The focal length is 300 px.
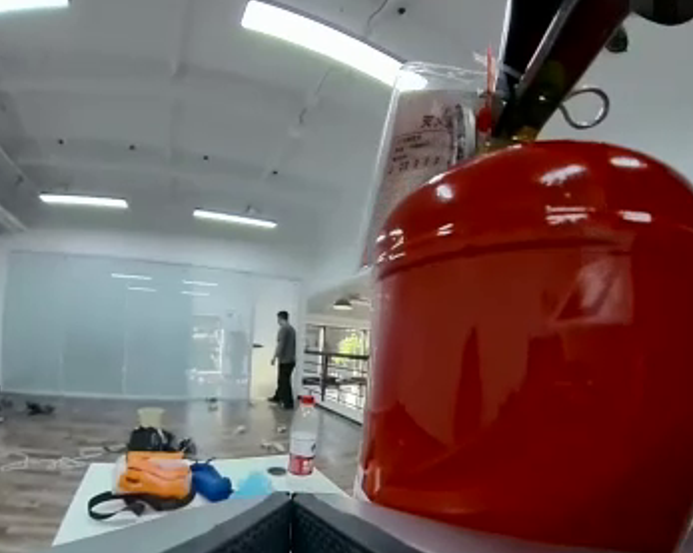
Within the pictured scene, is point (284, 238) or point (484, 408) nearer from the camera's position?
point (484, 408)

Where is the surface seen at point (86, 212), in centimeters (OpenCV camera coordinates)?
(-401.5, -124.8, 380.6)

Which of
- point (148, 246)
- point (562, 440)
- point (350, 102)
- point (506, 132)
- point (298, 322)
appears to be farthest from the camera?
point (298, 322)

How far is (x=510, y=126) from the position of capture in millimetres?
131

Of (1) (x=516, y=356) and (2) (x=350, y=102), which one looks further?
(2) (x=350, y=102)

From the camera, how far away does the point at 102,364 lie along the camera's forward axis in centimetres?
338.2

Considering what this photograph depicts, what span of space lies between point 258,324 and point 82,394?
3034mm

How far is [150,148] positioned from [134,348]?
288.1cm

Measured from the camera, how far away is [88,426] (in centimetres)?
223.4

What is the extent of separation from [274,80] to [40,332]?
15.054 ft

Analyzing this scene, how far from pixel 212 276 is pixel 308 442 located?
4.559 meters

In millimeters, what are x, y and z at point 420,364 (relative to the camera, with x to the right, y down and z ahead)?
(23, 26, 89)

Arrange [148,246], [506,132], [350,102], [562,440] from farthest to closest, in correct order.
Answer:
[148,246]
[350,102]
[506,132]
[562,440]

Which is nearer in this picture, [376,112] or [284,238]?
[376,112]

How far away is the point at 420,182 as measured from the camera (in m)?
0.145

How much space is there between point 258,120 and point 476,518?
3886 millimetres

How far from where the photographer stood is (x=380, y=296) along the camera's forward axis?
4.22 inches

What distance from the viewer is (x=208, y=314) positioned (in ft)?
14.585

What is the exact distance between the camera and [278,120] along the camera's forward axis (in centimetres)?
334.0

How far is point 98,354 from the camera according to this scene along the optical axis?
11.111 feet

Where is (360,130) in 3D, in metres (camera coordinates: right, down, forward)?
(0.189, -1.661, 3.435)

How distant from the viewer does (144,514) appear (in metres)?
0.366

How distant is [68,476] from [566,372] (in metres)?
2.712
